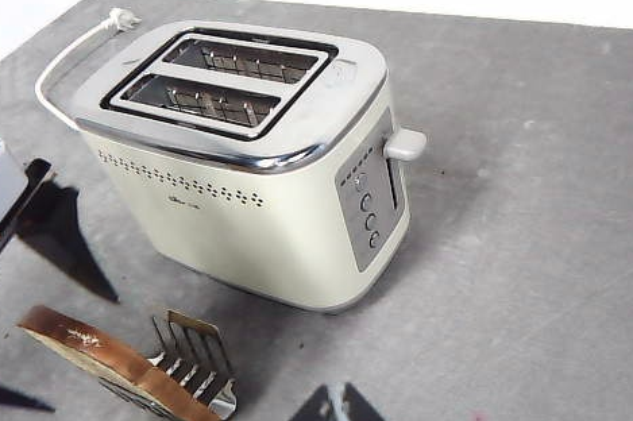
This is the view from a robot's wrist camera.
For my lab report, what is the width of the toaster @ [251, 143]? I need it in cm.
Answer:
26.8 centimetres
